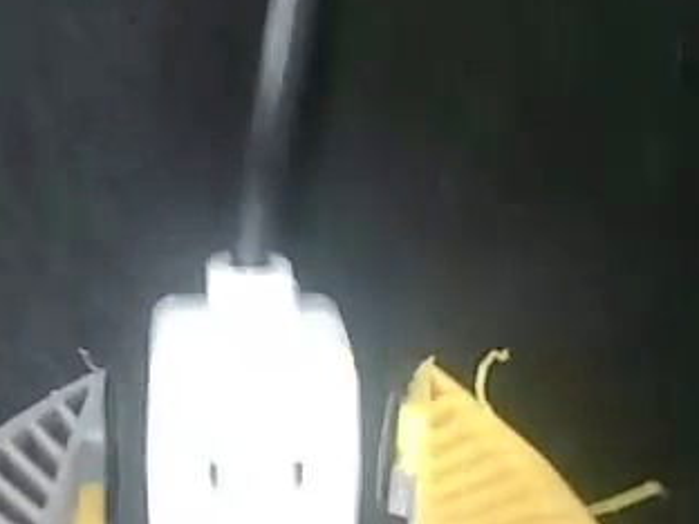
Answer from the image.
Question: Find the distance between point <458, 462> and the camera.
Answer: 11.3 centimetres

Question: Tell me the distance from the camera to the socket block at <252, 478>.
Answer: 13.1 centimetres

Question: Determine whether point <585, 166> or point <207, 500> is closer to the camera.
Answer: Point <207, 500>

Question: depth of point <276, 471>
Answer: 13.1 centimetres

Question: Depth estimate for point <25, 213>, please.
Answer: 14.4 centimetres

Question: distance from camera to point <198, 453>?
Answer: 13.0 centimetres

Question: What's the camera's distance to point <541, 142>?
Answer: 15.3 centimetres

